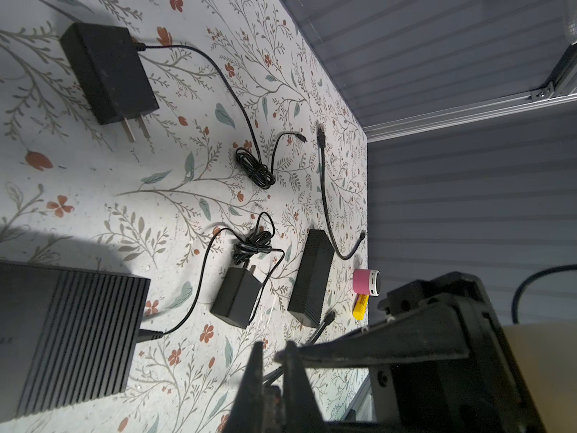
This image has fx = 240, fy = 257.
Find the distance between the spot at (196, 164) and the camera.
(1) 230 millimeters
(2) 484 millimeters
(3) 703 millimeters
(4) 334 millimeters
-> (1)
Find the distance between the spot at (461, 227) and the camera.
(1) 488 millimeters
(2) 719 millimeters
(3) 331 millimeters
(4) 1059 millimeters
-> (2)
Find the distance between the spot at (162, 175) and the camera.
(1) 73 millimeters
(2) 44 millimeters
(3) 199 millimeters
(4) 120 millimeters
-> (3)
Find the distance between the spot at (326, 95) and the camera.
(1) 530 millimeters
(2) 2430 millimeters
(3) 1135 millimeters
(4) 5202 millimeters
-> (1)
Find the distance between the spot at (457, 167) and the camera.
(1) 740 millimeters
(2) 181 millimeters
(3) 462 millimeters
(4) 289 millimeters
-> (1)
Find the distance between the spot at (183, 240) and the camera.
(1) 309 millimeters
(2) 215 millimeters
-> (2)
